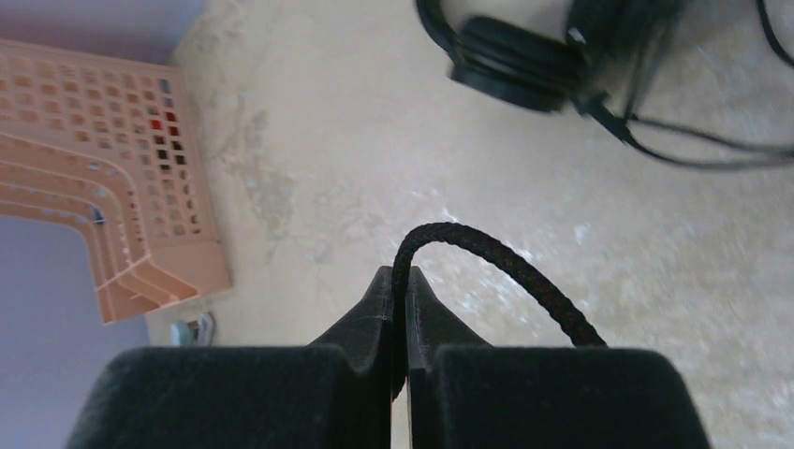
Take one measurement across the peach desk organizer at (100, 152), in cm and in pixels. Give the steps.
Physical size ≈ 40.3 cm
Opposite edges: (69, 51), (131, 316)
Size in pixels = √((131 - 69)² + (316 - 51)²) = 272 px
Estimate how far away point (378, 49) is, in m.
0.33
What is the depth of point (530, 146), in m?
0.25
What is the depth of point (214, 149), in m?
0.53
